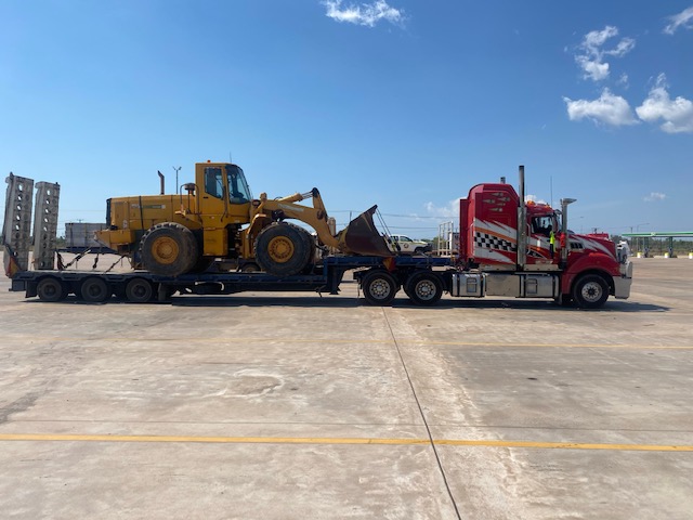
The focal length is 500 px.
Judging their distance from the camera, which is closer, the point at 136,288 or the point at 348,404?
the point at 348,404

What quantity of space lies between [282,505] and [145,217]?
44.8 ft

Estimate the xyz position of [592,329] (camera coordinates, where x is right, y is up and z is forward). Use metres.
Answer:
(5.31, -1.51, 10.80)

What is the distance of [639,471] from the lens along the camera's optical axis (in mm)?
4004

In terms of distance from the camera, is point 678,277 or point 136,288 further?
point 678,277

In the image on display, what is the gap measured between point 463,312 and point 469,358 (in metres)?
5.63

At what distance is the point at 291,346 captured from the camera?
8.78 m

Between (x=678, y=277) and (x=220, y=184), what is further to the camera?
(x=678, y=277)

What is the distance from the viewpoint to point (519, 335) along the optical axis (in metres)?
10.1

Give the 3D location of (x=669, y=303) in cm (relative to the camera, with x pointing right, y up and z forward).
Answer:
(1041, -141, 1612)

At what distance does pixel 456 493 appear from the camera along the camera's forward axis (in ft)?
12.0

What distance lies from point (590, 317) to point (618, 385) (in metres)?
6.76

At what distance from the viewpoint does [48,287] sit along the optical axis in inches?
594

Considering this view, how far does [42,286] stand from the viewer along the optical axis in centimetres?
1509

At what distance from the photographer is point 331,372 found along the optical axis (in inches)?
276

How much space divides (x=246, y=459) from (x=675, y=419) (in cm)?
438

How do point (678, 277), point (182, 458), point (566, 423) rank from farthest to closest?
point (678, 277)
point (566, 423)
point (182, 458)

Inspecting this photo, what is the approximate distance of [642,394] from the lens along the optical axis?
606cm

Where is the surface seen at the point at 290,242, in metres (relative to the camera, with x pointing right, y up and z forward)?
(-1.60, 0.51, 14.36)

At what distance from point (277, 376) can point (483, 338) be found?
15.1 feet

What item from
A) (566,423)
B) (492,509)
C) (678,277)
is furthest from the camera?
(678,277)

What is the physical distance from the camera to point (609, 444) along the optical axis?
454 cm

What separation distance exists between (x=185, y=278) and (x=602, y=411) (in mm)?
12023
